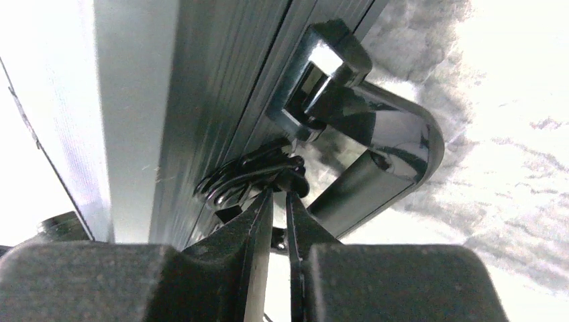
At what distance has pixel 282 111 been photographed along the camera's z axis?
100 mm

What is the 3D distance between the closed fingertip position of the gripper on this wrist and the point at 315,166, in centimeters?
3.3

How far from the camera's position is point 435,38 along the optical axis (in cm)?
10.4

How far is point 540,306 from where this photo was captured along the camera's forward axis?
11.2cm

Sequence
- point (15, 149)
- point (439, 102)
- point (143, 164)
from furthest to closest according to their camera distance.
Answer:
point (15, 149), point (439, 102), point (143, 164)

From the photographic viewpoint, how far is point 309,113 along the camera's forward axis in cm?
9.7

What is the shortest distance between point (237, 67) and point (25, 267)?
0.058 metres

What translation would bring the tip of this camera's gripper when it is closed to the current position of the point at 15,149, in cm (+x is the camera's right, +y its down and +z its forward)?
(-50.2, -3.8, 38.5)

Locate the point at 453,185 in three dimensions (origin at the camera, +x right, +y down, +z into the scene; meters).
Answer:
(0.067, 0.011, 0.118)

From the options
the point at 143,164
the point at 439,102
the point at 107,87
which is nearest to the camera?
the point at 107,87

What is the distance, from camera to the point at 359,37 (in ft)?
0.339

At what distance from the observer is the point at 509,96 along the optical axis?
0.313 ft

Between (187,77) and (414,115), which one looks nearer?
(187,77)

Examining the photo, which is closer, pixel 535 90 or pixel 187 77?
pixel 187 77

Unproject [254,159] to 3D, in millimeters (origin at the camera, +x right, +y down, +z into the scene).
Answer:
(-15, 0, 128)

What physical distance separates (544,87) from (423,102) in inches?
1.44

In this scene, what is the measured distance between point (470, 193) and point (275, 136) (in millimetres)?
84

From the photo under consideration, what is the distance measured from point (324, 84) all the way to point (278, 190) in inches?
2.92

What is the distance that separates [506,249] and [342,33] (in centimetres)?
10.5

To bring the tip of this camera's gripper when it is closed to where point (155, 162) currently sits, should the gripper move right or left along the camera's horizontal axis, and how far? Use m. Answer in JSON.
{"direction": "left", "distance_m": 0.034}

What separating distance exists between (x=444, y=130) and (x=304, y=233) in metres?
0.070

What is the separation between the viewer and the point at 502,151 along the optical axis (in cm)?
10.2

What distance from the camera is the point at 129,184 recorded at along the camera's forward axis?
0.095 metres

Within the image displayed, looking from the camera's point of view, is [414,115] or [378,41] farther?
[378,41]

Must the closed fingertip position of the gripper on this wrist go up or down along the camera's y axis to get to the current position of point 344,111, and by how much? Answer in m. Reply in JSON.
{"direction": "up", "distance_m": 0.034}

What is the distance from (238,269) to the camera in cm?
6.3

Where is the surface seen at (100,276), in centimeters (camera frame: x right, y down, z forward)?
(-2.0, 1.2, 3.1)
